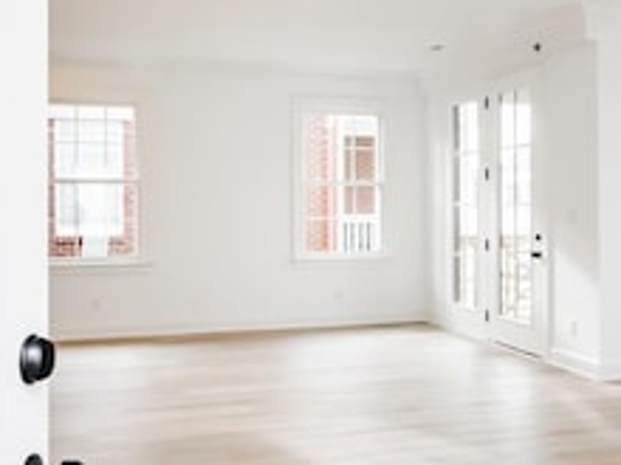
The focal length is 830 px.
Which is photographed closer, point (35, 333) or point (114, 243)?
point (35, 333)

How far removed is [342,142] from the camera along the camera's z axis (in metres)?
8.51

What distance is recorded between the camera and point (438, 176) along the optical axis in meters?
8.37

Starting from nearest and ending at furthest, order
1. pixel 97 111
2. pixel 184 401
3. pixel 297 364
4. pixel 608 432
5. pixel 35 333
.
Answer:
1. pixel 35 333
2. pixel 608 432
3. pixel 184 401
4. pixel 297 364
5. pixel 97 111

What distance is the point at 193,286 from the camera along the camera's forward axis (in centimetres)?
798

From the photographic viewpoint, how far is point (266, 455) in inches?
159

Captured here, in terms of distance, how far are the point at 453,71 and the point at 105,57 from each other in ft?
10.5

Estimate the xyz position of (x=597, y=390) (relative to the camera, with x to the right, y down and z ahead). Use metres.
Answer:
(1.89, 1.04, 5.32)

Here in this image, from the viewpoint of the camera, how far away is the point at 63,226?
7714 millimetres

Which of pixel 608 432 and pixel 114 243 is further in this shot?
pixel 114 243

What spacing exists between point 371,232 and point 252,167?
143cm

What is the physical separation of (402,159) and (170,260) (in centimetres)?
259

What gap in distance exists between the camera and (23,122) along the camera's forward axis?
90 centimetres

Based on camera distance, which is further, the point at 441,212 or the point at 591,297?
the point at 441,212

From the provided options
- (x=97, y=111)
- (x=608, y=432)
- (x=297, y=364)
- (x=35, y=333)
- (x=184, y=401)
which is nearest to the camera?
(x=35, y=333)

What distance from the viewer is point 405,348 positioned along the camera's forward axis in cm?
707

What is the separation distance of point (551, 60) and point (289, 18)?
199 centimetres

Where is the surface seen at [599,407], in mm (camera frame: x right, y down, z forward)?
(1744, 1053, 4870)

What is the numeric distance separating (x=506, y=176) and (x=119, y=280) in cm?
366

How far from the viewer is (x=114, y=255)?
25.8 feet

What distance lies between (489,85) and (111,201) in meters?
3.64

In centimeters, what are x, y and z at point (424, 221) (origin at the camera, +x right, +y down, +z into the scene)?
(122, -12, 870)

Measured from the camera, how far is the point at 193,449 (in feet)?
13.7
